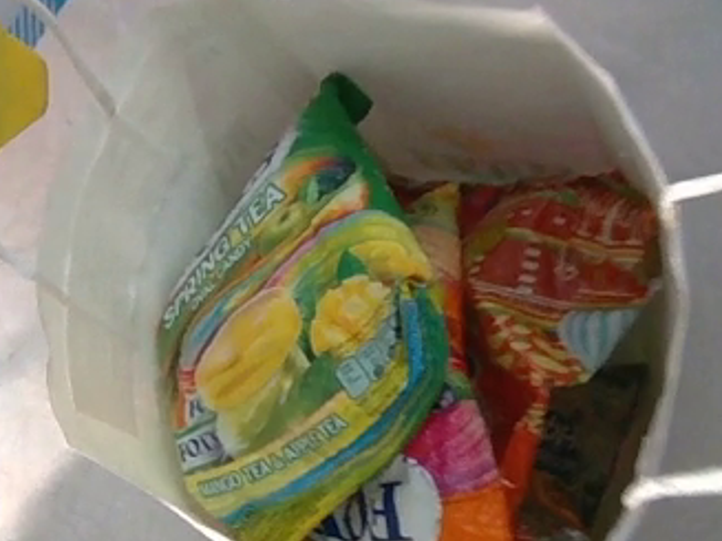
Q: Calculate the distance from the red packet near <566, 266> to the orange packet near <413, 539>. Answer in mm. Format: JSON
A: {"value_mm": 99}
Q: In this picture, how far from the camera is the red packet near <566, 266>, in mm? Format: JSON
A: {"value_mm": 284}
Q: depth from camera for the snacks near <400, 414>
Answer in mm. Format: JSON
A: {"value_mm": 256}
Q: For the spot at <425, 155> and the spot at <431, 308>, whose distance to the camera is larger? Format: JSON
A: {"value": "spot at <425, 155>"}
